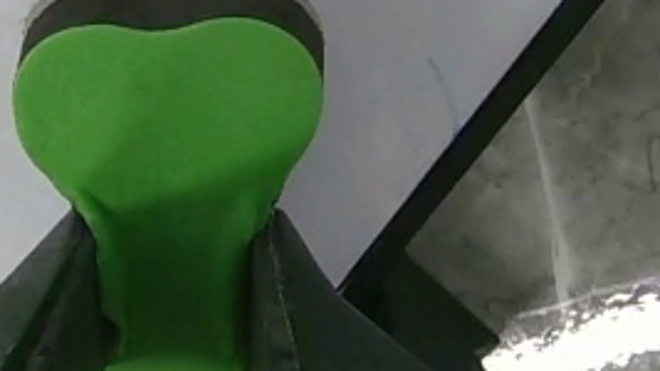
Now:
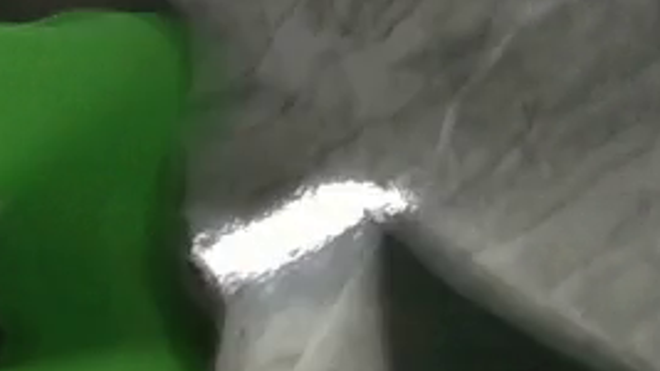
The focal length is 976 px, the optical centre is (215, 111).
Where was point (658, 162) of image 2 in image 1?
out of view
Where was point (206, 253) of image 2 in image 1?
out of view
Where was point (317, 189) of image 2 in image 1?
out of view
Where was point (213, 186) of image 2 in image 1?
out of view
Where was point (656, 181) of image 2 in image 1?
out of view
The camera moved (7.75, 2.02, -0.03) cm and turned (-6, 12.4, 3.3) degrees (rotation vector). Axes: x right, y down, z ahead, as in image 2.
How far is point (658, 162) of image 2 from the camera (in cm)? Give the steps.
Match in image 1: out of view, so can't triangulate
Estimated depth ≈ 15.8 cm
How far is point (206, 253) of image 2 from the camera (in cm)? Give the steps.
Match in image 1: out of view, so can't triangulate
Estimated depth ≈ 18.5 cm
